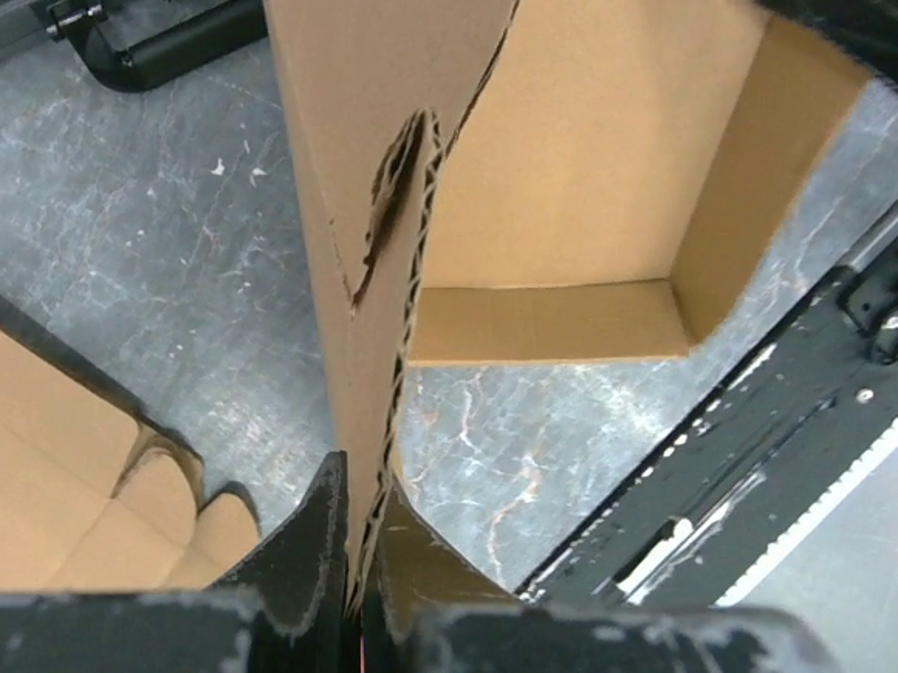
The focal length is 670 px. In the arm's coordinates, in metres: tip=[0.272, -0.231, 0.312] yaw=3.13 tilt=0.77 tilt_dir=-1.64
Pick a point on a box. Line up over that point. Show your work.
Box: pixel (558, 150)
Spot straight below the gripper: (332, 349)
Error right in the image ≈ 0.115 m
Error up in the image ≈ 0.110 m
Image right, in the arm's axes = (cos(yaw), sin(yaw)) = (cos(3.13), sin(3.13)) = (-1.000, 0.012)
Image up, in the arm's axes = (-sin(yaw), cos(yaw)) = (-0.012, -1.000)
Move = error right × image right + error up × image up = 0.115 × (-1.000, 0.012) + 0.110 × (-0.012, -1.000) = (-0.116, -0.109) m
Target = tip + move = (0.272, -0.231) + (-0.116, -0.109) = (0.156, -0.340) m
Distance to move = √((-0.116)² + (-0.109)²) = 0.159 m
Lined up before the move (within 0.02 m)? 0.159 ≥ 0.02, so no
